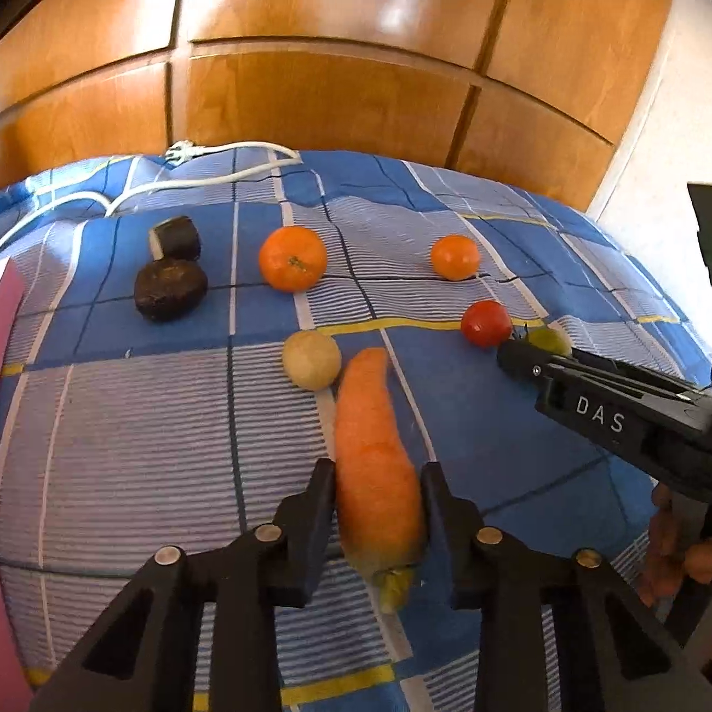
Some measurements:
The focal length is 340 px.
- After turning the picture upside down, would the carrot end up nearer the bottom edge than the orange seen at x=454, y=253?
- No.
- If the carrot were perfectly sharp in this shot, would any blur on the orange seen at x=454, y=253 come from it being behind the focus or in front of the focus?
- Behind the focus.
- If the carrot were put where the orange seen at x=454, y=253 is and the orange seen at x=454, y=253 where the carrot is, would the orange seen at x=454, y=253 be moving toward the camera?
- Yes.
